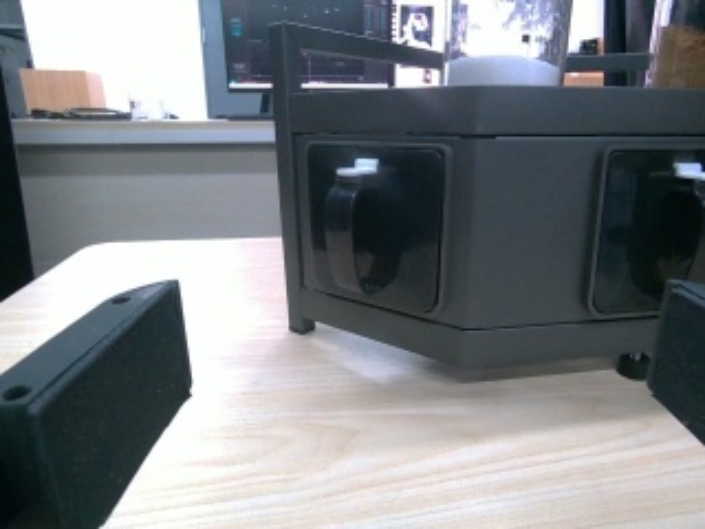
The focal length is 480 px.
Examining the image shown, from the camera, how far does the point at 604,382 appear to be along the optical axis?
0.195 metres

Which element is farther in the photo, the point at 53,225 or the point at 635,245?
the point at 53,225

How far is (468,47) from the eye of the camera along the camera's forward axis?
19.0 centimetres

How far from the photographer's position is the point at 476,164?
0.155 metres

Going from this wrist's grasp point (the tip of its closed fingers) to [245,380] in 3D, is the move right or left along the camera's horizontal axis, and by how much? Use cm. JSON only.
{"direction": "left", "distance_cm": 5.7}

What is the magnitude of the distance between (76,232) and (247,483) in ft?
5.270

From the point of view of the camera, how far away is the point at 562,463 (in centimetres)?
14.4

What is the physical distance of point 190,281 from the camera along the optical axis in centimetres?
32.4

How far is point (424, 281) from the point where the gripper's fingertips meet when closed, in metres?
0.063

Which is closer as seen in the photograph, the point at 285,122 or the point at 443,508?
the point at 443,508

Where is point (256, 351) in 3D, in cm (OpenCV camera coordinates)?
(-4.4, 4.0, 22.2)

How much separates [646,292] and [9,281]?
1.314m

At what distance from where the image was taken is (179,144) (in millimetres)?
1531

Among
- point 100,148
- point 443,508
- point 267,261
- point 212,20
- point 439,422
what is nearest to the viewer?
point 443,508

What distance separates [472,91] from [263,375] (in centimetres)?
13.6

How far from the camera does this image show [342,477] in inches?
5.47

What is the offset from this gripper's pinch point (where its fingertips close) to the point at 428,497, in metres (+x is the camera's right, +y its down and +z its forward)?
(0.007, 0.056, 0.018)

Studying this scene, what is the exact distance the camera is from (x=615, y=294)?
0.569 ft

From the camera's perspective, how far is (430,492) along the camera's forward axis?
0.435ft

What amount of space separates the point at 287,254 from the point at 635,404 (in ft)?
0.518

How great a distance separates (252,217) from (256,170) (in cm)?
15.8

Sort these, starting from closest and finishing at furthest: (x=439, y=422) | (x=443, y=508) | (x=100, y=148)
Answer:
1. (x=443, y=508)
2. (x=439, y=422)
3. (x=100, y=148)

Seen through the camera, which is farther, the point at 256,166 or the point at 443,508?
the point at 256,166

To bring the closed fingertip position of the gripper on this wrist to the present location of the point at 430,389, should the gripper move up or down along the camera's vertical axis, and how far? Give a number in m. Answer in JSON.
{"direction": "down", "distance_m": 0.042}

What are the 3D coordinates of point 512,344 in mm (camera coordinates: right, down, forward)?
(59, 30, 175)

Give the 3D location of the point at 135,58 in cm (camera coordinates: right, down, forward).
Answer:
(-147.0, -139.9, 329.2)
